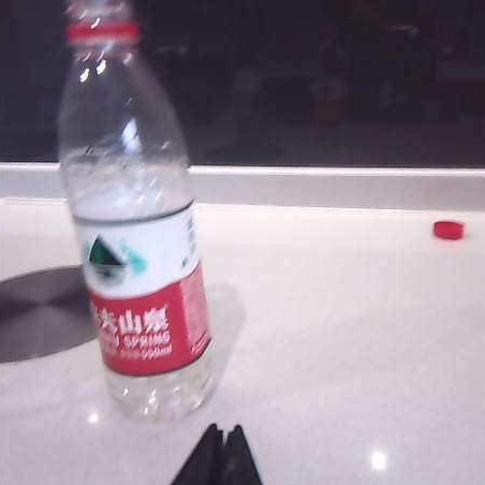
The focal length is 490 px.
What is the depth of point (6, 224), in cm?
66.4
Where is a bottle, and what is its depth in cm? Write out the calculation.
Location: (122, 149)
Edge pixels: (73, 220), (192, 194)
Size in the image = √((192 − 73)² + (220 − 194)²) = 122 px
Real size ≈ 5.9 cm
Depth = focal length × real size ÷ size in the image = 490 × 5.9 ÷ 122 = 23.7 cm
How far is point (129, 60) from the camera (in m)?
0.22
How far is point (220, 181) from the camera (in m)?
0.68
